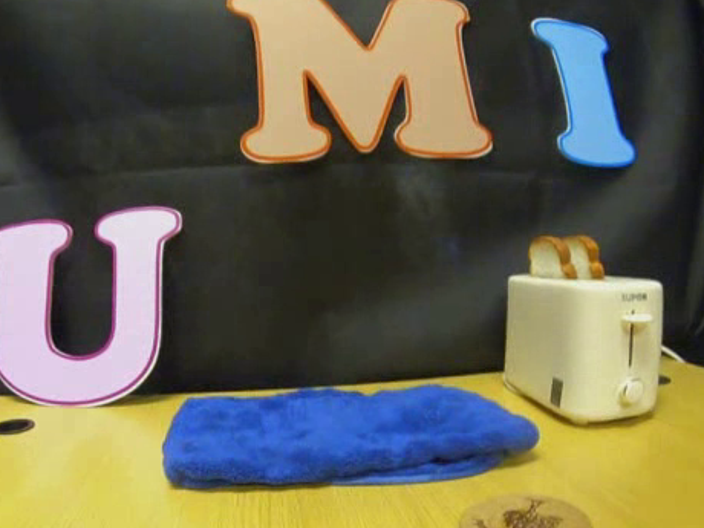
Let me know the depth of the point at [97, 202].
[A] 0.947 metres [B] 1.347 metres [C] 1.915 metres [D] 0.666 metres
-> [D] 0.666 metres
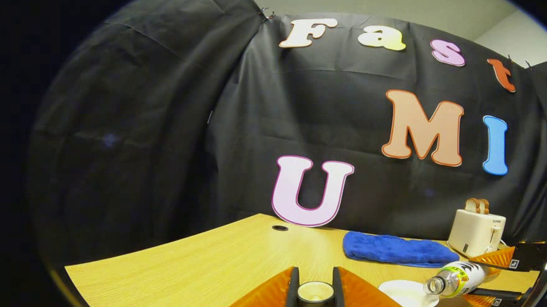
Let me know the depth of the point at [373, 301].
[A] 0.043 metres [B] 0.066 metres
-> [B] 0.066 metres
